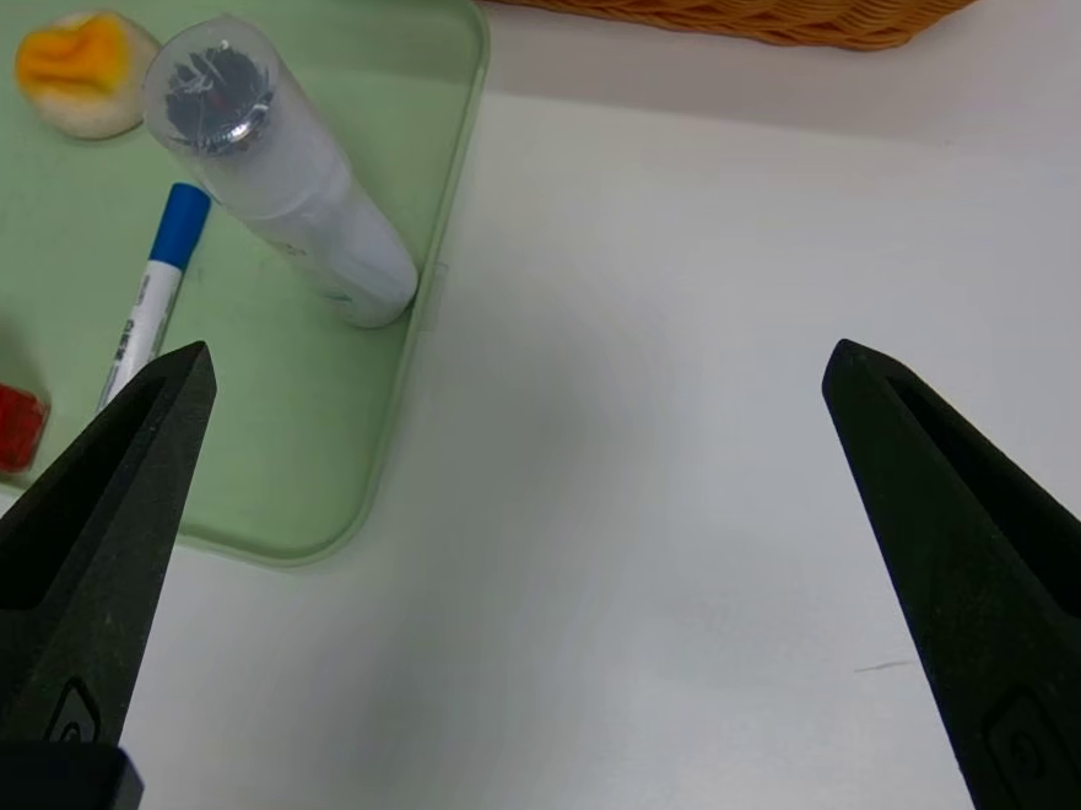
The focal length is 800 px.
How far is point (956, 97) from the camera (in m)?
0.33
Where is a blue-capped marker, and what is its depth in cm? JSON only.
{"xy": [144, 336], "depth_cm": 34.5}
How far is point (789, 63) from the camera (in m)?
0.34
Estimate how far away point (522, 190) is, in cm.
34.7
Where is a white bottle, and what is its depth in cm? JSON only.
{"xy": [231, 115], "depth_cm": 19.8}
